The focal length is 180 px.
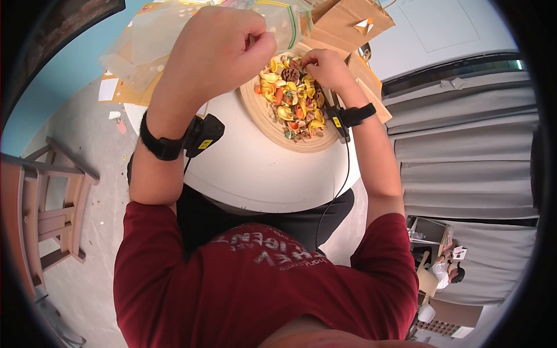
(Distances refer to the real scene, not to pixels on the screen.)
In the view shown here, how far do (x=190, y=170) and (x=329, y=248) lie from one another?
4.324ft

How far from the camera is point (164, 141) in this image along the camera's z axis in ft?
0.532

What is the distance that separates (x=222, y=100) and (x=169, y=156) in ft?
0.647

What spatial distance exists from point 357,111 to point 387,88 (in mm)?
2186

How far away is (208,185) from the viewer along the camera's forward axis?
12.82 inches

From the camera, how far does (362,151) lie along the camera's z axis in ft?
1.075

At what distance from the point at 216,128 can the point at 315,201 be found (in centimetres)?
31.7

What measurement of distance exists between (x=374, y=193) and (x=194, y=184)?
0.359 metres

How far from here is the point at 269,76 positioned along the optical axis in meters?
0.345

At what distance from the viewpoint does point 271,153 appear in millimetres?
384

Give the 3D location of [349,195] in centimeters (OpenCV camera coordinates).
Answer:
(28.1, 9.6, 60.3)

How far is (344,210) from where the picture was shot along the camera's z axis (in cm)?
59.7

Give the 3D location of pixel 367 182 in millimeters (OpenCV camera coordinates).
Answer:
(202, 27, 337)

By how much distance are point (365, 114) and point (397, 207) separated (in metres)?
0.193

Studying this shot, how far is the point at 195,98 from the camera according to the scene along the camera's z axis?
5.33 inches

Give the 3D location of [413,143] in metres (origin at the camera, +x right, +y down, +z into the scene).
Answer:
(1.686, -0.310, 1.616)

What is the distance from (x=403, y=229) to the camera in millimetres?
245

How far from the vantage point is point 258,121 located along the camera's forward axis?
33.0 cm
